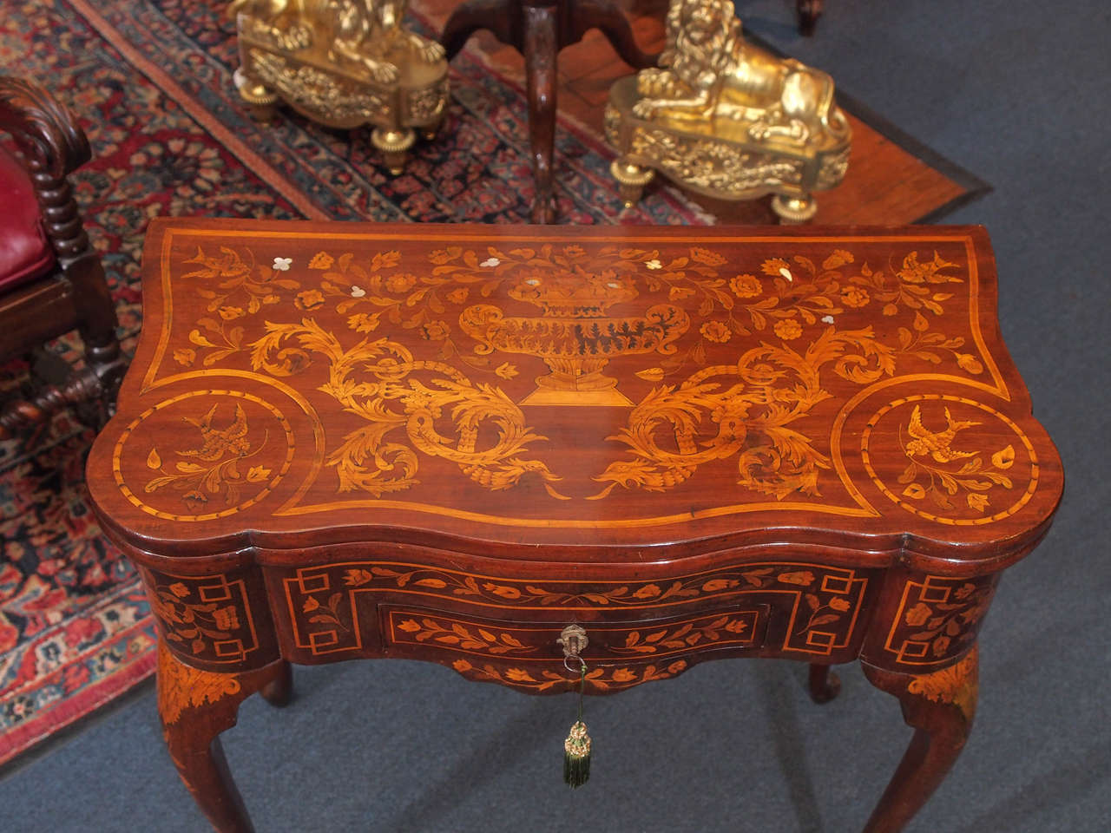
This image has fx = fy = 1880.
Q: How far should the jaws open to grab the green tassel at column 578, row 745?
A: About 2 cm, judging by the image.
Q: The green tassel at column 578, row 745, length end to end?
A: I'd say 11 cm.
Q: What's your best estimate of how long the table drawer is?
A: I'd guess 33 cm.
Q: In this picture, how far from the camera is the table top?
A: I'd say 164 cm.
